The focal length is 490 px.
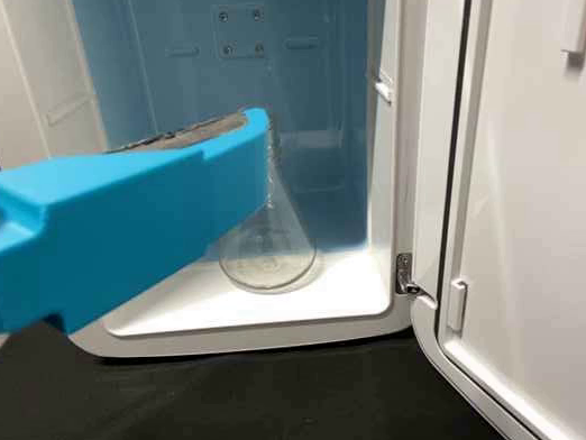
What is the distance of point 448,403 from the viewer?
12.72 inches

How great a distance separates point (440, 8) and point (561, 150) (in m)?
0.098

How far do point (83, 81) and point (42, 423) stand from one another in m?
0.236

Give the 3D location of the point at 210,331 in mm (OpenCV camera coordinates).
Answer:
(-62, 84, 372)

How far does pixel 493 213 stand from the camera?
25.9cm

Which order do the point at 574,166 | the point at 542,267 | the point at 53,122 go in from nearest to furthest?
the point at 574,166 < the point at 542,267 < the point at 53,122

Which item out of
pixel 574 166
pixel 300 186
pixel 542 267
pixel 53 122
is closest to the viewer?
pixel 574 166

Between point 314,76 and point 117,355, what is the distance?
29.6cm

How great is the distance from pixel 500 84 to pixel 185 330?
272 mm

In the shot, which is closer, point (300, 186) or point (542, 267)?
point (542, 267)

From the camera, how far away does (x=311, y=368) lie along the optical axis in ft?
1.178

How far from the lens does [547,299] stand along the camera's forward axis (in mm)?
241

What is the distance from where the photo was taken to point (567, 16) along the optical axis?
193 mm

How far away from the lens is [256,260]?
42.5cm

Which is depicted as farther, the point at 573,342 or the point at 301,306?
the point at 301,306

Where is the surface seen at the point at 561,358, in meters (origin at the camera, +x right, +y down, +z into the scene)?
(0.132, 0.068, 0.242)

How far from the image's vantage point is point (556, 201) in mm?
221

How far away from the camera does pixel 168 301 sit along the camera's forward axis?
0.403m

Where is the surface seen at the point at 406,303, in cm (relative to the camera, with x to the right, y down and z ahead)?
(8.5, 6.2, 36.4)

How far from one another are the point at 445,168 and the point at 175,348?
0.785 feet

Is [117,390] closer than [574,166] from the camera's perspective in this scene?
No

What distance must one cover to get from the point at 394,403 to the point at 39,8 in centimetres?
33.3

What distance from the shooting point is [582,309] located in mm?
223
